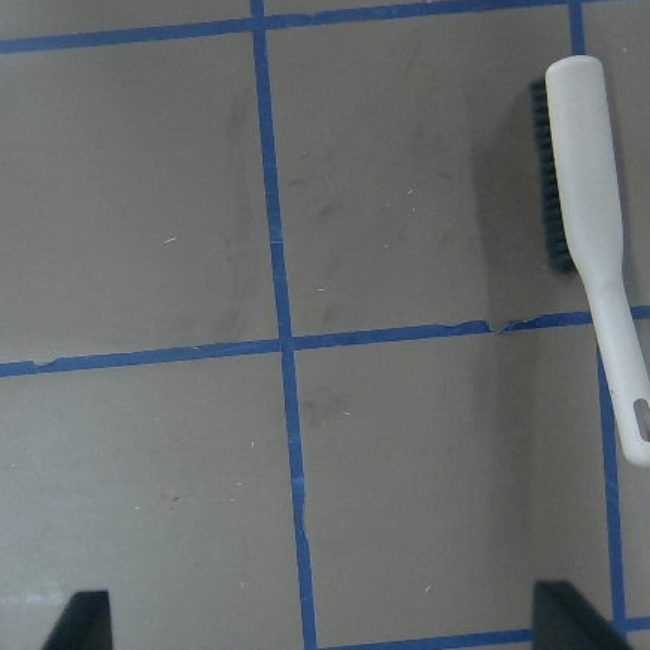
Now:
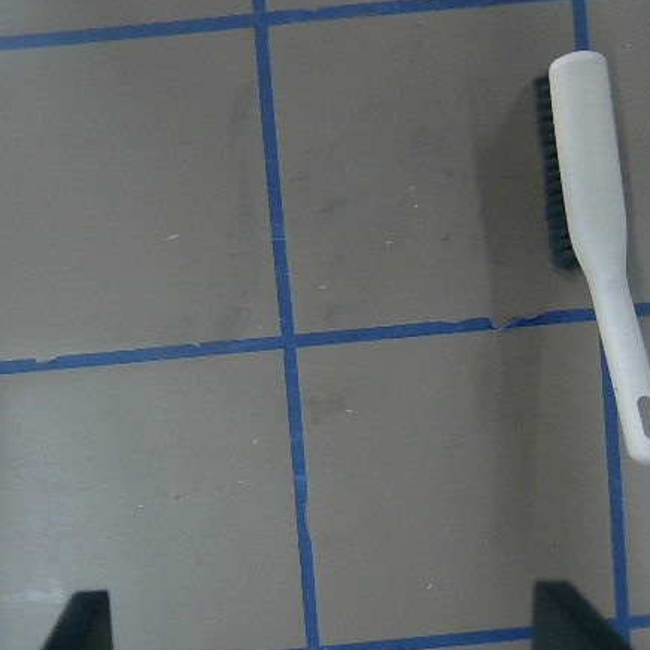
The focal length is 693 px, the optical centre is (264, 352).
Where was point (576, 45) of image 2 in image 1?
[572, 50]
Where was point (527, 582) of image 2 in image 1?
[525, 583]
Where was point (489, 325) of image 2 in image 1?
[486, 328]
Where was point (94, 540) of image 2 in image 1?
[92, 542]
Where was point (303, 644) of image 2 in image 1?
[300, 647]
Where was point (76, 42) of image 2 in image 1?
[75, 46]
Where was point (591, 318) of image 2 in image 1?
[587, 321]
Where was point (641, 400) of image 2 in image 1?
[637, 402]
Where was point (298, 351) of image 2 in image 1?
[296, 353]
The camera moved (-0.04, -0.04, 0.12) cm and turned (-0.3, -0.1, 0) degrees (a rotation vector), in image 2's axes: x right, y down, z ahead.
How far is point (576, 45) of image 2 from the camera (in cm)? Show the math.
In image 1: (572, 50)
Lens distortion: small
Without the rotation = (572, 50) rotated by (0.3, 0.1, 0) degrees = (574, 45)
Disparity in x = 574 - 576 = -2 px, too small to triangulate
Depth by eye ≈ 50.6 cm
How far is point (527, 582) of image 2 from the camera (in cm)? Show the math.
In image 1: (525, 583)
Lens distortion: small
Without the rotation = (525, 583) rotated by (0.3, 0.1, 0) degrees = (526, 579)
Disparity in y = 579 - 582 = -3 px, too small to triangulate
Depth by eye ≈ 52.6 cm
